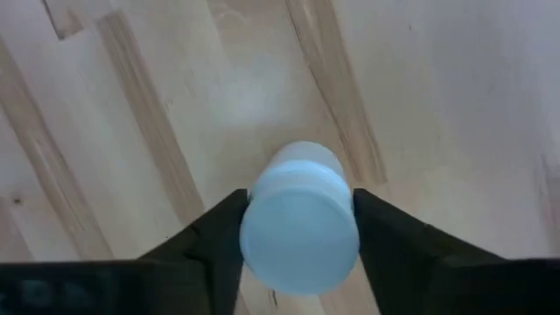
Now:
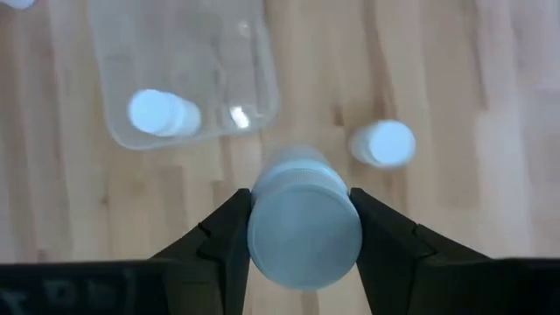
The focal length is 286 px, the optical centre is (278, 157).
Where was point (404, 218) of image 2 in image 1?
on the gripper
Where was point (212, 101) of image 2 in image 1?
out of view
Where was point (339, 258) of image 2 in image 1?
moved
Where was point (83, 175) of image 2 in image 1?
out of view
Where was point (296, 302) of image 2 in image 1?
hidden
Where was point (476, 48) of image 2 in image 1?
out of view
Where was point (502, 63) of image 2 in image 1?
out of view
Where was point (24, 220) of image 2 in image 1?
out of view
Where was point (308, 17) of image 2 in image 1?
out of view
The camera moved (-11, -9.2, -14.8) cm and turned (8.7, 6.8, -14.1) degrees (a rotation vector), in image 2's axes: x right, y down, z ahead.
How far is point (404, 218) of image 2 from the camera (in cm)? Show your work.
Match in image 1: it moves with the camera, so can't triangulate
Depth ≈ 8.0 cm
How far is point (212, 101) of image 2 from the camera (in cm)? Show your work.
Match in image 1: out of view, so can't triangulate
Depth ≈ 30.4 cm
